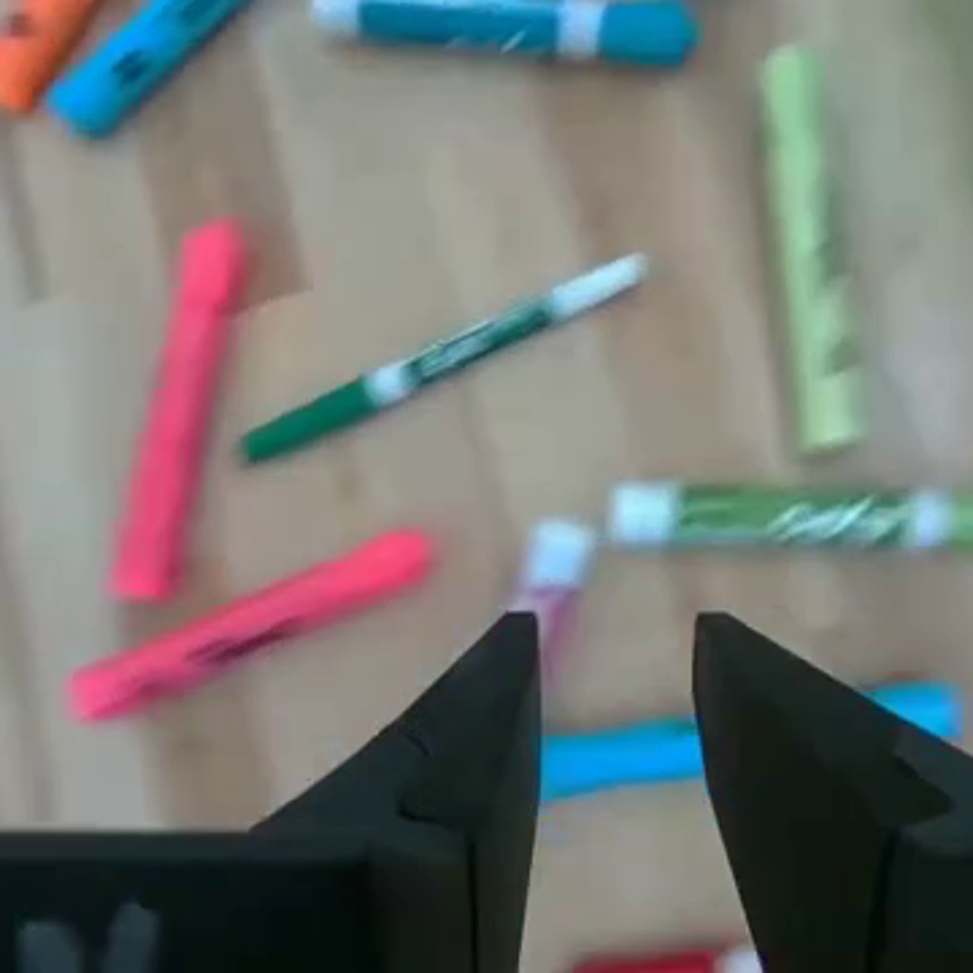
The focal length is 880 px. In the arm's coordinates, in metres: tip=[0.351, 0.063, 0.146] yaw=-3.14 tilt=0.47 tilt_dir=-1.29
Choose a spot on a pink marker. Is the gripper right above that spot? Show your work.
Pink marker: at (214, 252)
Spot straight below the gripper: (639, 600)
Offset right in the image ≈ -0.133 m
Offset up in the image ≈ 0.108 m
Image right, in the arm's axes = (cos(yaw), sin(yaw)) = (cos(-3.14), sin(-3.14)) = (-1.000, -0.002)
Image up, in the arm's axes = (-sin(yaw), cos(yaw)) = (0.002, -1.000)
Move = offset right × image right + offset up × image up = -0.133 × (-1.000, -0.002) + 0.108 × (0.002, -1.000) = (0.133, -0.108) m
New position = tip + move = (0.351, 0.063) + (0.133, -0.108) = (0.484, -0.045) m
Distance to move = √(0.133² + (-0.108)²) = 0.171 m
Lined up (within 0.02 m)? 0.171 ≥ 0.02, so no
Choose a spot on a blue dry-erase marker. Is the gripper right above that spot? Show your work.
Blue dry-erase marker: at (117, 77)
Spot straight below the gripper: (639, 600)
Offset right in the image ≈ -0.169 m
Offset up in the image ≈ 0.169 m
Image right, in the arm's axes = (cos(yaw), sin(yaw)) = (cos(-3.14), sin(-3.14)) = (-1.000, -0.002)
Image up, in the arm's axes = (-sin(yaw), cos(yaw)) = (0.002, -1.000)
Move = offset right × image right + offset up × image up = -0.169 × (-1.000, -0.002) + 0.169 × (0.002, -1.000) = (0.169, -0.169) m
New position = tip + move = (0.351, 0.063) + (0.169, -0.169) = (0.520, -0.106) m
Distance to move = √(0.169² + (-0.169)²) = 0.239 m
Lined up (within 0.02 m)? 0.239 ≥ 0.02, so no
